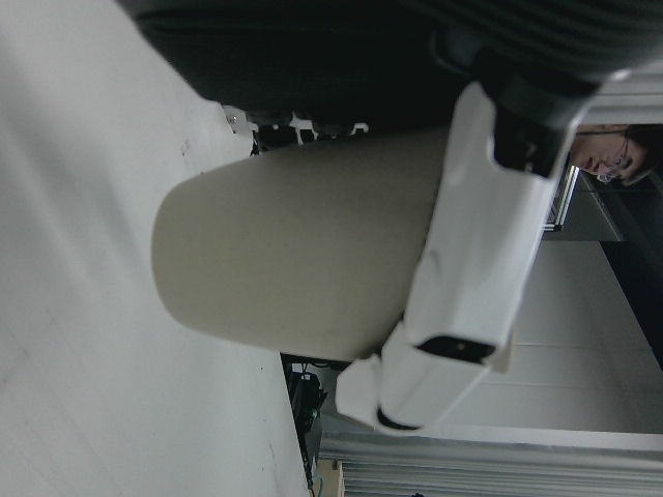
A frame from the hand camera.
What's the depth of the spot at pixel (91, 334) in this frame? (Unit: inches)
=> 11.9
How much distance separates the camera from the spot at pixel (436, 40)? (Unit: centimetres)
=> 7.2
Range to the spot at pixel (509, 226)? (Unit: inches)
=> 3.0
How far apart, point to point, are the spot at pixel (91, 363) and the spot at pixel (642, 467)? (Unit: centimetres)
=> 223.3
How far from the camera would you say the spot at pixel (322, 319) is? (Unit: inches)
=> 4.5
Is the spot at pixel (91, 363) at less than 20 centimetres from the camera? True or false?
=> false
